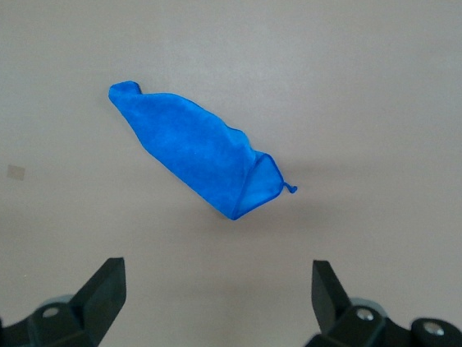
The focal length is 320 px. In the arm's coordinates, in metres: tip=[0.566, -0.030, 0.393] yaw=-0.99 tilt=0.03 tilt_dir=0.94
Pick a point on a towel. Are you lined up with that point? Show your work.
Towel: pixel (199, 150)
Going straight down, the gripper lands at: (236, 166)
Offset right in the picture ≈ -0.064 m
Offset up in the picture ≈ 0.026 m
Picture right, in the arm's axes = (cos(yaw), sin(yaw)) = (cos(-0.99), sin(-0.99)) = (0.549, -0.836)
Picture up, in the arm's axes = (-sin(yaw), cos(yaw)) = (0.836, 0.549)
Move = offset right × picture right + offset up × picture up = -0.064 × (0.549, -0.836) + 0.026 × (0.836, 0.549) = (-0.013, 0.068) m
New position = tip + move = (0.566, -0.030) + (-0.013, 0.068) = (0.553, 0.038) m
Length of the move = √((-0.013)² + 0.068²) = 0.069 m
Lined up (within 0.02 m)? 0.069 ≥ 0.02, so no
